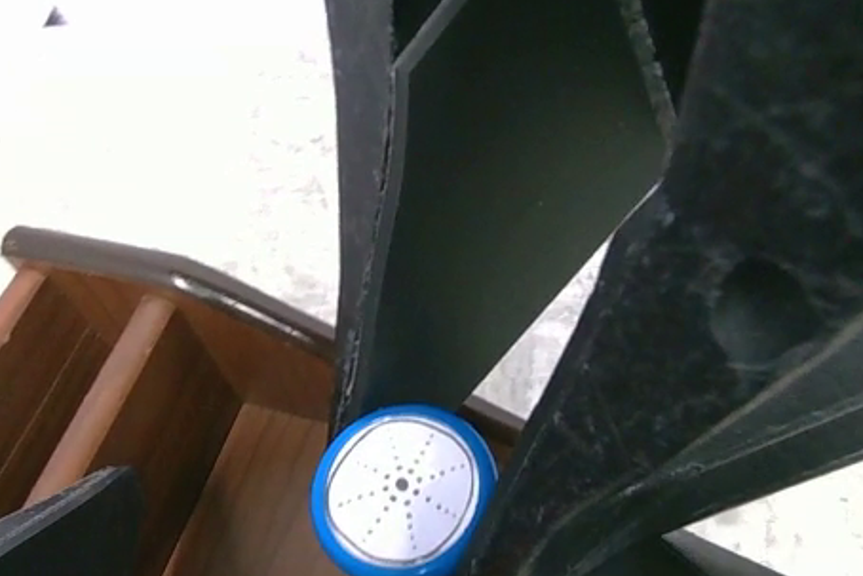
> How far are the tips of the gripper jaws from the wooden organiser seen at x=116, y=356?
~0.054 meters
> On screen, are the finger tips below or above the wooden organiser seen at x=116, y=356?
below
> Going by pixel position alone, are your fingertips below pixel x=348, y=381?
yes
